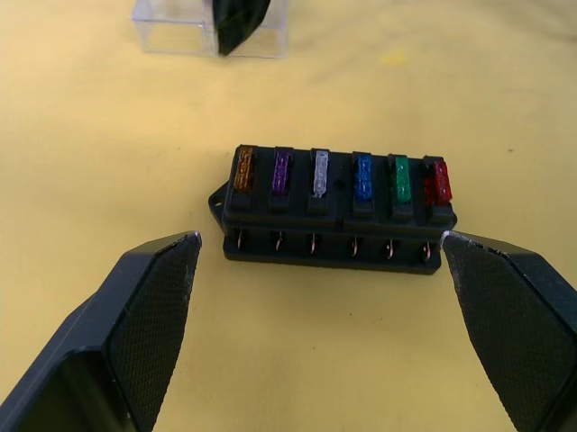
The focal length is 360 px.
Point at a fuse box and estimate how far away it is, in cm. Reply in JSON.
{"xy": [321, 207], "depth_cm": 13.1}
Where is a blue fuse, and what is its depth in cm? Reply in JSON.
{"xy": [363, 184], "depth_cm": 13.4}
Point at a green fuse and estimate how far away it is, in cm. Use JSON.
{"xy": [401, 184], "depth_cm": 13.5}
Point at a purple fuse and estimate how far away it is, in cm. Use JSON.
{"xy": [283, 155], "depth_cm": 14.5}
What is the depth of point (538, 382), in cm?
6.4
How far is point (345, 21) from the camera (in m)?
0.243
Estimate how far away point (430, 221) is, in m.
0.132
